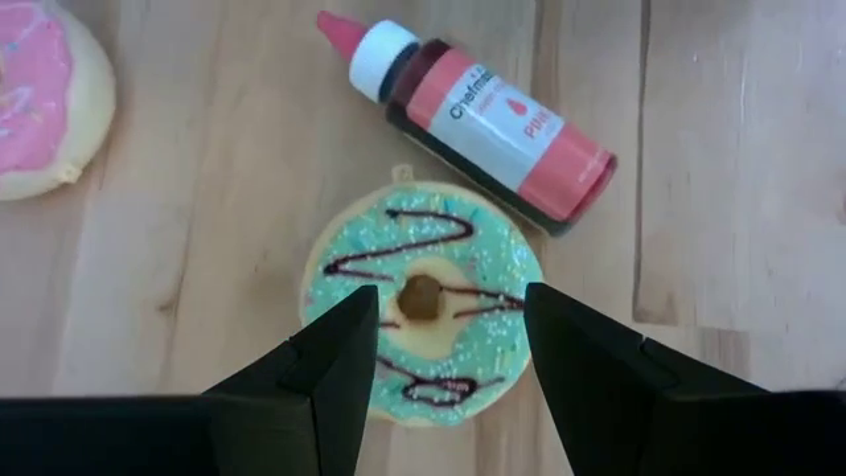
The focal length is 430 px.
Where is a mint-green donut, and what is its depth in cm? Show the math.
Position in the image: (422, 307)
Edge pixels: (363, 212), (502, 394)
Apparent span = √((502 − 363)² + (394 − 212)²) = 229 px
True span ≈ 7.2 cm
Distance = focal length × true span ÷ apparent span = 430 × 7.2 ÷ 229 = 13.5 cm
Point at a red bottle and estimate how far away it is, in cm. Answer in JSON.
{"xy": [489, 119], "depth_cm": 13.6}
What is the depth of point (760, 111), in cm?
16.7
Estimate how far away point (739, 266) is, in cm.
16.0
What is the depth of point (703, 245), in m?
0.162
